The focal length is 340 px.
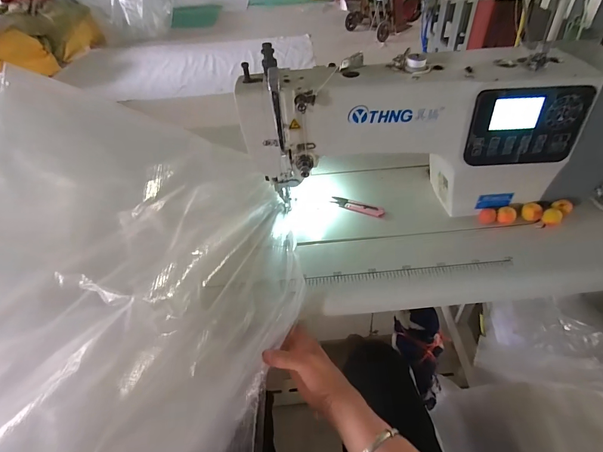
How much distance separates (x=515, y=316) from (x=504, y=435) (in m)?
0.468

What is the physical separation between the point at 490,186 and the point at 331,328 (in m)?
0.741

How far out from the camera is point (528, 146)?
0.437 meters

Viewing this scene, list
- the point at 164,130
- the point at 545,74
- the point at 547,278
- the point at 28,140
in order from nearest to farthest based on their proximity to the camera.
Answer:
1. the point at 545,74
2. the point at 28,140
3. the point at 164,130
4. the point at 547,278

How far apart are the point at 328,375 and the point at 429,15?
195.5 cm

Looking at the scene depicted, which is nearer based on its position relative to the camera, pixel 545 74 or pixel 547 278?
pixel 545 74

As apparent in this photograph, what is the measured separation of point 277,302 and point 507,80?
1.320 feet

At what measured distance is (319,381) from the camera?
42.7cm

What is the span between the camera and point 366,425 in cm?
39.2

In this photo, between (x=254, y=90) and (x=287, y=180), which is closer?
(x=254, y=90)

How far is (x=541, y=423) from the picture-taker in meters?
0.571

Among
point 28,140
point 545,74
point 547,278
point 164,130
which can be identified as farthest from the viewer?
point 547,278

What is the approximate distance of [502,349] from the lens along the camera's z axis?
968 millimetres

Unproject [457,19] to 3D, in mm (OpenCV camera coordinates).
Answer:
(725, -960, 1530)

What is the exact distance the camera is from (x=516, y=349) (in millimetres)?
913

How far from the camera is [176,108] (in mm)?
1273

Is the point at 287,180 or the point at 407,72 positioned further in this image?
the point at 287,180

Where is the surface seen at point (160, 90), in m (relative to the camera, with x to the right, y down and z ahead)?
(-1.046, -1.011, 2.611)

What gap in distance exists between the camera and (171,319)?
17.16 inches

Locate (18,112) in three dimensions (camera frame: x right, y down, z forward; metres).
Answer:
(-0.366, -0.148, 0.466)

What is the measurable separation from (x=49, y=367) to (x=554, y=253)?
3.595ft

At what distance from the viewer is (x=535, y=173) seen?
48.0 centimetres

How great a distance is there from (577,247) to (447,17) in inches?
52.94
